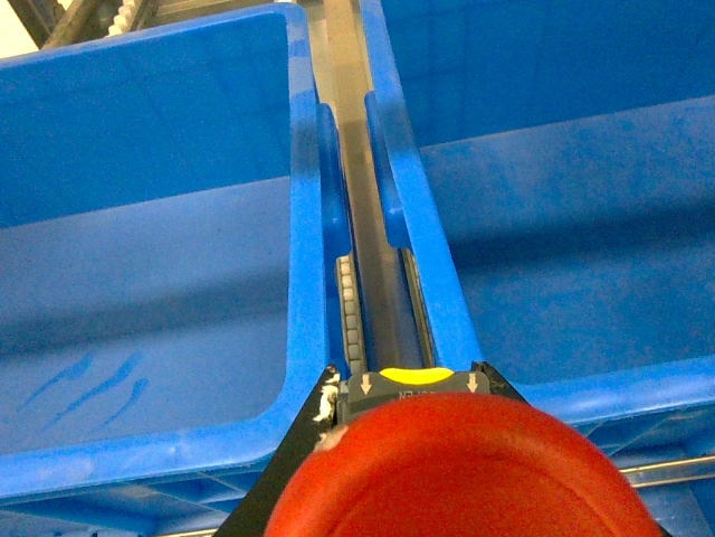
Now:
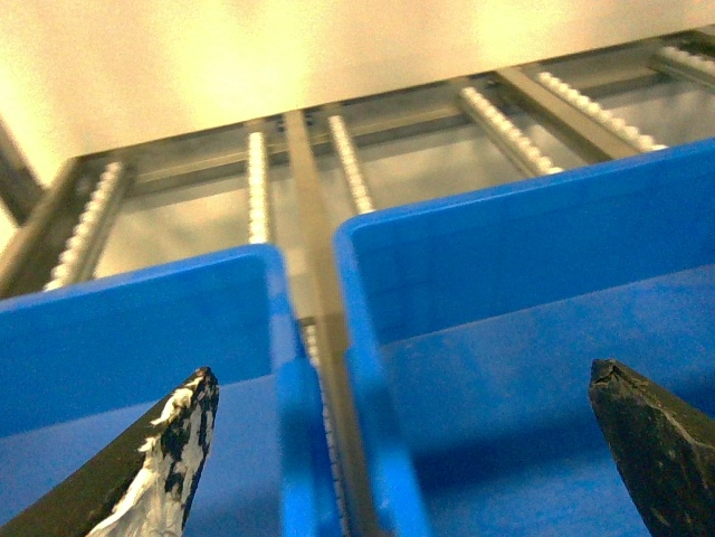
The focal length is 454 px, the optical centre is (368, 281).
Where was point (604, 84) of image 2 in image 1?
out of view
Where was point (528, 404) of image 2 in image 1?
[553, 208]
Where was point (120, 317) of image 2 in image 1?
[140, 83]
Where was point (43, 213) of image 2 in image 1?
[67, 34]
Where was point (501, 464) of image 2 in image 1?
[516, 257]
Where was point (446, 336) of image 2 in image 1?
[474, 144]
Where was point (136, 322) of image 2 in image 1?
[157, 92]
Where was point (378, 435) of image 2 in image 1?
[390, 144]
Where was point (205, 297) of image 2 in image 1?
[224, 64]
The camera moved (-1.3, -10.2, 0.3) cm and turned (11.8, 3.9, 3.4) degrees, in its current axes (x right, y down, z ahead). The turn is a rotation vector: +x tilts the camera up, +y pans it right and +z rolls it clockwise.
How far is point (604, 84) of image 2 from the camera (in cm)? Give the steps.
Same point in image 1: out of view, so can't triangulate
Depth by eye ~ 97.9 cm
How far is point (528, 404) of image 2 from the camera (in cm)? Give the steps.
Same point in image 1: (553, 208)
Lens distortion: small
With the camera's turn undone = (553, 208) rotated by (-11.8, -3.9, -3.4) degrees = (514, 293)
Disparity in y = 293 - 404 = -111 px
Pixels from centre = 293 - 281 = 12 px
Depth = (focal length * move down - pixels from centre * move ahead) / disparity = (454 * (-10.2) - 12 * 0.3) / (-111) = (-4630.8 - 3.6) / (-111) = -4634.4 / (-111) = 41.8 cm
